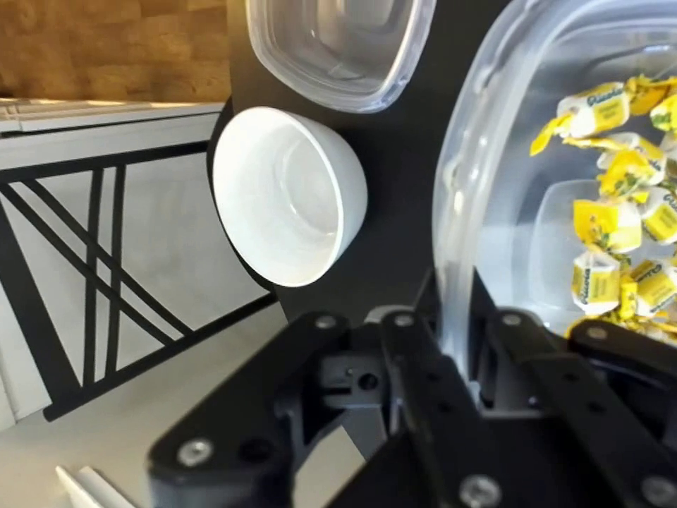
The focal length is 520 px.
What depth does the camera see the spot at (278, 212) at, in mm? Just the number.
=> 528
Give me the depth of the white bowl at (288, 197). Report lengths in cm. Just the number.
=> 53.2
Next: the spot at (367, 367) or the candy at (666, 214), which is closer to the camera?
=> spot at (367, 367)
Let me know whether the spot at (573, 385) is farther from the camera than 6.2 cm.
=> Yep
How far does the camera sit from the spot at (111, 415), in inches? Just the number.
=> 46.6
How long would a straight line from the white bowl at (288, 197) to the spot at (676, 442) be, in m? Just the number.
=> 0.456
